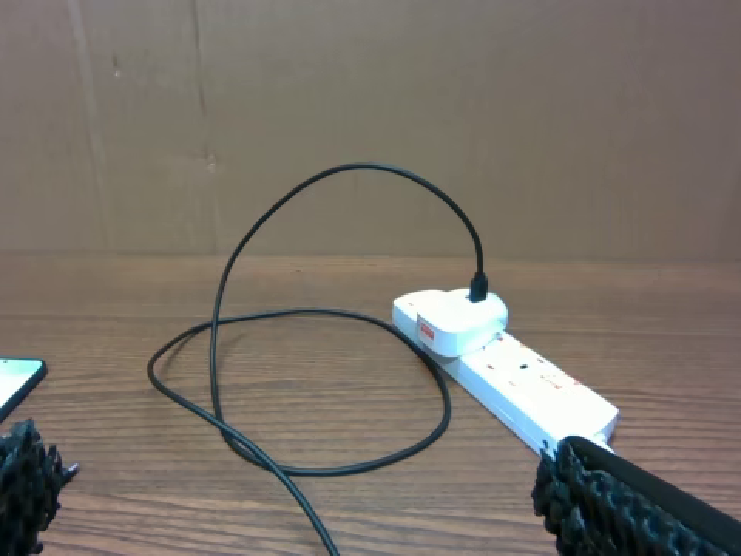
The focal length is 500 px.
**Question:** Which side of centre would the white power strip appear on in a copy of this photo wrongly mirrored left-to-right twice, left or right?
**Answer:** right

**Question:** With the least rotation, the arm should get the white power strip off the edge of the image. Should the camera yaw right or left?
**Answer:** left

